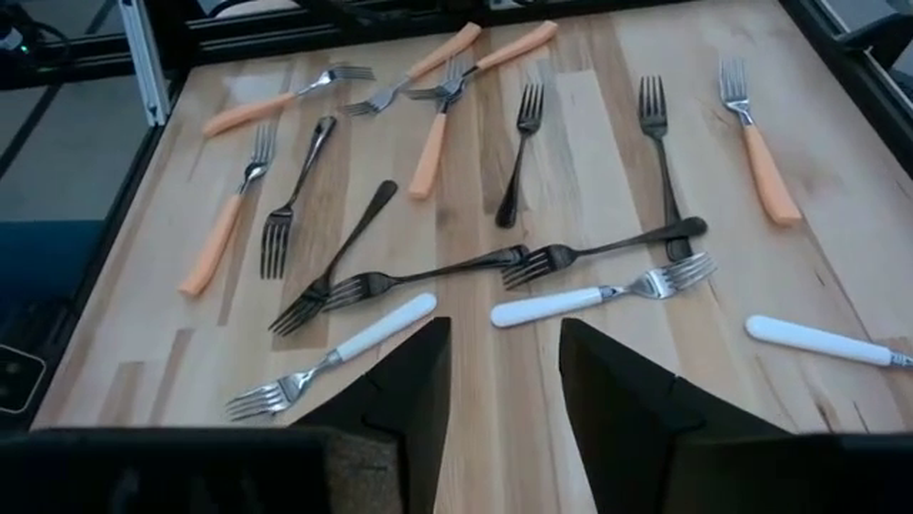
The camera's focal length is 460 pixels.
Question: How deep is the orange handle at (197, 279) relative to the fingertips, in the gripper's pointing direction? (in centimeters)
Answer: 27.7

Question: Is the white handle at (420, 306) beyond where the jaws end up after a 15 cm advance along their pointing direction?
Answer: yes

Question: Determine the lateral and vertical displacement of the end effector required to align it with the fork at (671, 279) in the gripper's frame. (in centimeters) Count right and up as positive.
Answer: (+15.1, -8.5)

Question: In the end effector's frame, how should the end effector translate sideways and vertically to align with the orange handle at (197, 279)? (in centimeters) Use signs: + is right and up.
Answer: (-24.5, -10.3)

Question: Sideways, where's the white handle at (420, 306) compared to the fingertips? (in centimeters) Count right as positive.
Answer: -4.5

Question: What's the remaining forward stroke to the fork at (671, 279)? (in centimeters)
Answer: 23.6

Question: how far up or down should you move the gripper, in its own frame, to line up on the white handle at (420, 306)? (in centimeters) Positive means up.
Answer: -11.0

